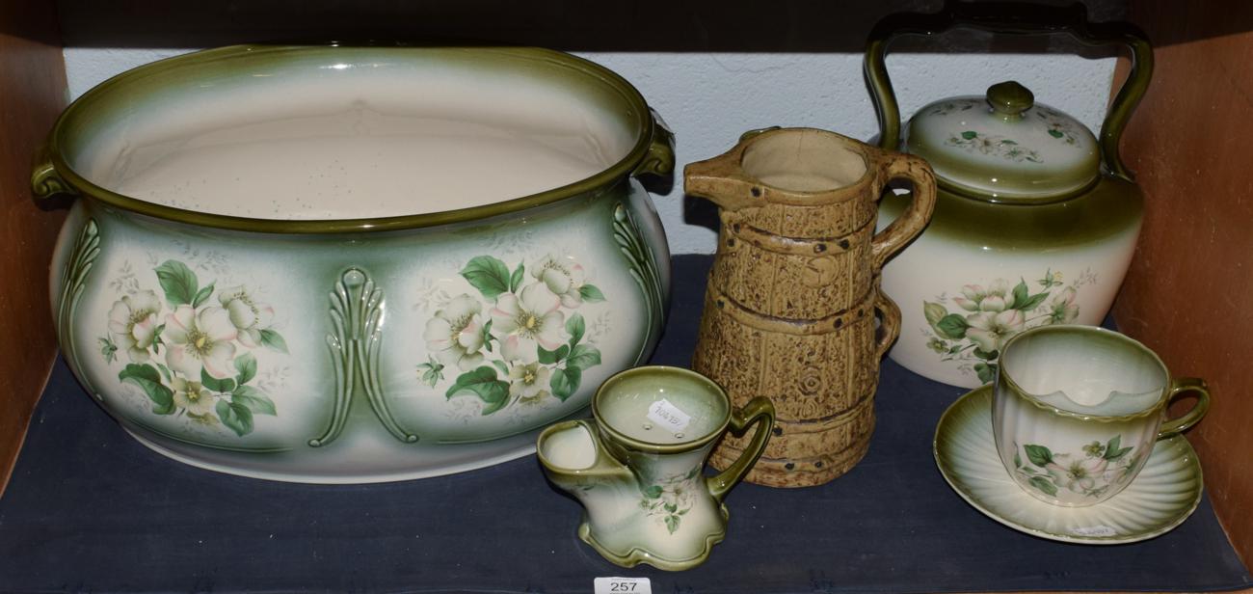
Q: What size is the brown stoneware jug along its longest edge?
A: 0.8ft
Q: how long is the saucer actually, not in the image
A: 0.6ft
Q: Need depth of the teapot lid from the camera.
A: 4.8ft
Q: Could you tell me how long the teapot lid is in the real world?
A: 0.4ft
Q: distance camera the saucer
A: 4.6ft
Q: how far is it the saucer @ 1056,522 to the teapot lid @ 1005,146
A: 0.9ft
